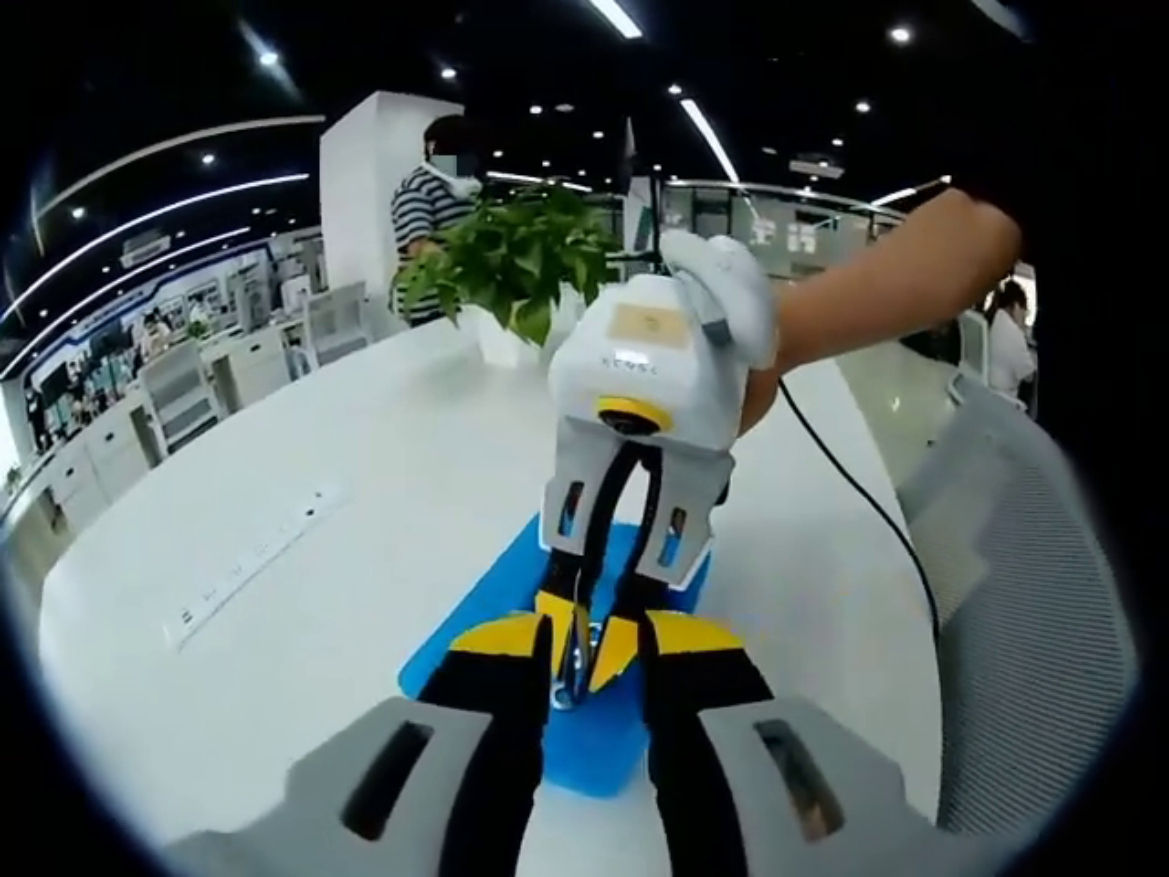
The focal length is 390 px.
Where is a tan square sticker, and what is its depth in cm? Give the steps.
Location: (663, 327)
Edge pixels: (612, 319), (689, 331)
Size in pixels = √((689 − 612)² + (331 − 319)²) = 78 px
Actual size ≈ 2.5 cm
Depth = focal length × actual size ÷ size in pixels = 390 × 2.5 ÷ 78 = 12.5 cm
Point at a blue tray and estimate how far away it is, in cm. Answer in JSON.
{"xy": [594, 740], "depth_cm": 16.6}
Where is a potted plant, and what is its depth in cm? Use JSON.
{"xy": [514, 265], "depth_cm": 53.8}
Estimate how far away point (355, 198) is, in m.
2.283
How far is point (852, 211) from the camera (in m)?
4.021
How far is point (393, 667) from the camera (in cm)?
20.2
